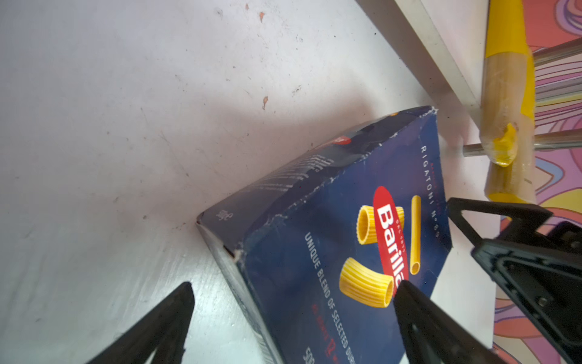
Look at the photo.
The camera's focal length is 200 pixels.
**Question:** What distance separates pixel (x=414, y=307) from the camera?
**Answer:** About 81 mm

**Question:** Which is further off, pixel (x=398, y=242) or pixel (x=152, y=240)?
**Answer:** Pixel (x=398, y=242)

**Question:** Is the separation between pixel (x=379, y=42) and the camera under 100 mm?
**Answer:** No

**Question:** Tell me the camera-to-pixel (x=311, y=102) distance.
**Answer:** About 189 mm

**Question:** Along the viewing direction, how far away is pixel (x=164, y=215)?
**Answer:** About 125 mm

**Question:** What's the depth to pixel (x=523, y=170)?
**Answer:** About 290 mm

